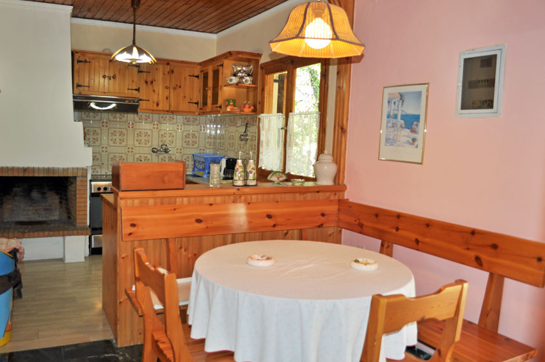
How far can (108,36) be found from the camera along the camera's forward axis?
5600mm

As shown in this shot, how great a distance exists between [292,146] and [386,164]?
4.41 ft

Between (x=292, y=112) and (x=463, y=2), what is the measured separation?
6.58 feet

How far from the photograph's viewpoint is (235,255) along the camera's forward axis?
238 cm

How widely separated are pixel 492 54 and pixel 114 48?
4518mm

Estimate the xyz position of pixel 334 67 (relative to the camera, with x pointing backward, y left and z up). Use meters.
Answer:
(-3.77, -0.50, 0.92)

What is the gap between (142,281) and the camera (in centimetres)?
197

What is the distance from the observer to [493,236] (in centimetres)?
244

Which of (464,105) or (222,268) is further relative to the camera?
(464,105)

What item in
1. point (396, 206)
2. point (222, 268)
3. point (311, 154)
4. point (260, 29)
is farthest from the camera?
point (260, 29)

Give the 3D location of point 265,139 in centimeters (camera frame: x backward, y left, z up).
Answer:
(-490, 8, 44)

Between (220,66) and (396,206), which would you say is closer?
(396,206)

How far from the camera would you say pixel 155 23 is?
558 centimetres

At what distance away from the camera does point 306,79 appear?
420 cm

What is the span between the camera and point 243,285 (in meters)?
1.91

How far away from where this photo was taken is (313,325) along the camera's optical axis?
177 cm

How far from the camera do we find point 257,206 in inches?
129

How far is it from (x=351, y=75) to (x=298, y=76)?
2.71 feet

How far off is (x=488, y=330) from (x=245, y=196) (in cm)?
168

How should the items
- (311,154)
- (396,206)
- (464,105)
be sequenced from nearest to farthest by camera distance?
(464,105) < (396,206) < (311,154)

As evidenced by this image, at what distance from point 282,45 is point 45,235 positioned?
3.51m

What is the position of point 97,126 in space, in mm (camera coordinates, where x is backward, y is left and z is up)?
(-5749, 2141, 662)

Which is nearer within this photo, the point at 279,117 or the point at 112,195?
the point at 112,195
